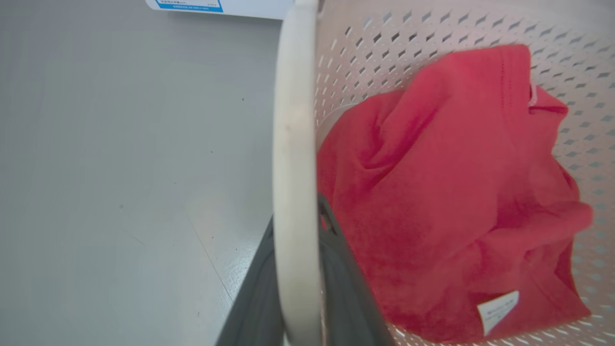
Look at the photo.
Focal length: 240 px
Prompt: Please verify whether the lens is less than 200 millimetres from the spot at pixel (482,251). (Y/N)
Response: Y.

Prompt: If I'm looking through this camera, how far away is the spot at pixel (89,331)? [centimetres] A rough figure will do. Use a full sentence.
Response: The depth of the spot at pixel (89,331) is 19 centimetres.

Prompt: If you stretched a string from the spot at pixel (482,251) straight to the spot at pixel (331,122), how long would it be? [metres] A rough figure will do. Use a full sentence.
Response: The spot at pixel (331,122) lies at a distance from the spot at pixel (482,251) of about 0.13 metres.

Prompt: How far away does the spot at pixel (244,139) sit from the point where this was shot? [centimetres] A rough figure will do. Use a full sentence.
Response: The spot at pixel (244,139) sits 21 centimetres from the camera.

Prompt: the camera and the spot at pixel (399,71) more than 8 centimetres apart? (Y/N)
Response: Y.

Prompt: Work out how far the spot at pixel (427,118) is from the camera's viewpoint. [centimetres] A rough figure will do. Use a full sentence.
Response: The spot at pixel (427,118) has a depth from the camera of 15 centimetres.

